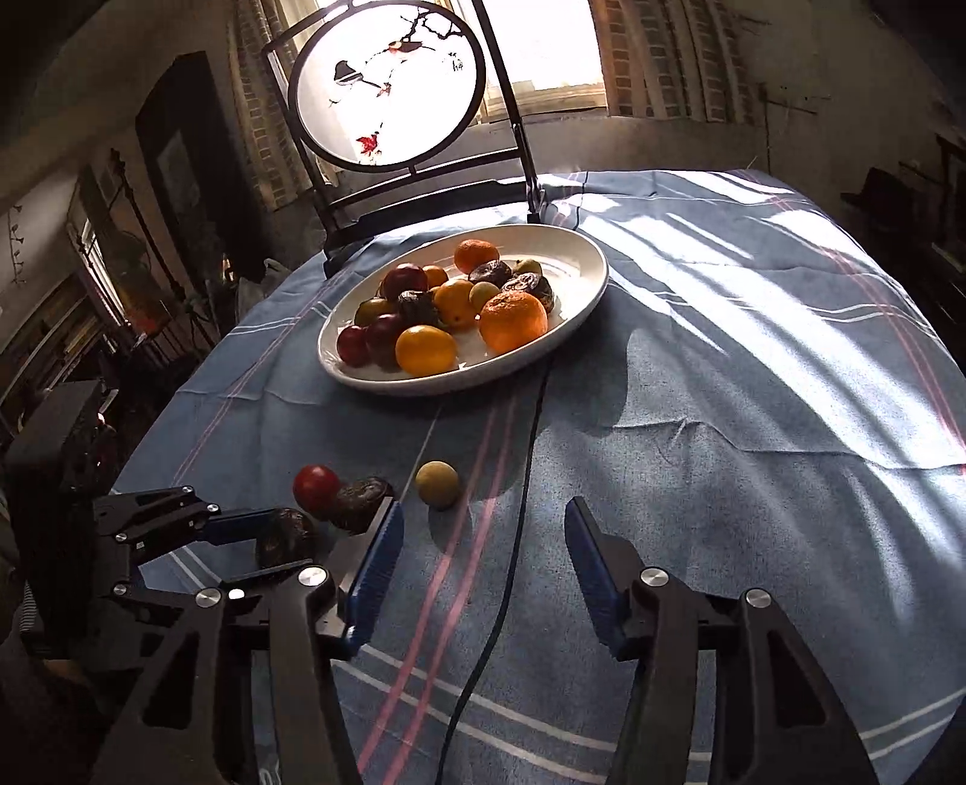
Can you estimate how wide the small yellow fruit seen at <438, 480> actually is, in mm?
25 millimetres
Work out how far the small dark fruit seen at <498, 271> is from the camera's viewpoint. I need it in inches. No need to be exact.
12 inches
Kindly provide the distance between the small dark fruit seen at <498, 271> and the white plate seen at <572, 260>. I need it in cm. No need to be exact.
7 centimetres
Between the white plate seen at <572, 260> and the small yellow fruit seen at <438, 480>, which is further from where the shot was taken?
the white plate
